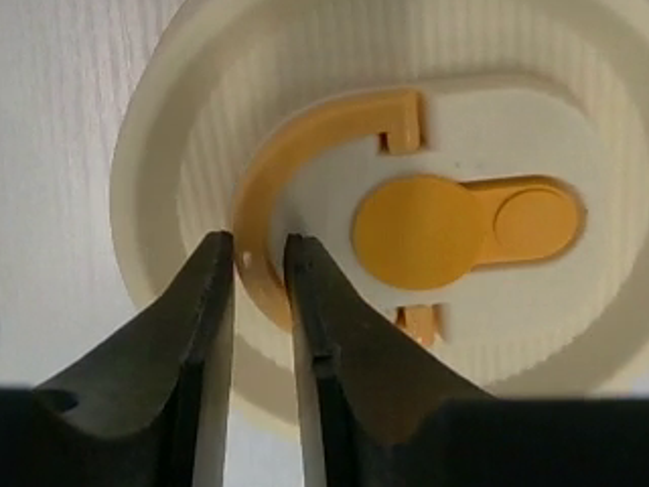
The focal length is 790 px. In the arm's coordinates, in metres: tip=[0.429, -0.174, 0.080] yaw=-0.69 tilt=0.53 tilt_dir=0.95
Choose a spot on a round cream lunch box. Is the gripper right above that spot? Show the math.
Round cream lunch box: pixel (601, 70)
Spot straight below the gripper: (270, 248)
Error right in the picture: about 0.062 m
Error up in the picture: about 0.035 m
Picture right, in the arm's axes = (cos(yaw), sin(yaw)) = (cos(-0.69), sin(-0.69)) = (0.771, -0.637)
Picture up, in the arm's axes = (-sin(yaw), cos(yaw)) = (0.637, 0.771)
Move = error right * picture right + error up * picture up = 0.062 * (0.771, -0.637) + 0.035 * (0.637, 0.771) = (0.070, -0.013) m
Target = tip + move = (0.429, -0.174) + (0.070, -0.013) = (0.499, -0.187) m
Length of the move = sqrt(0.070^2 + (-0.013)^2) = 0.071 m
Lined up (within 0.02 m)? 0.071 >= 0.02, so no
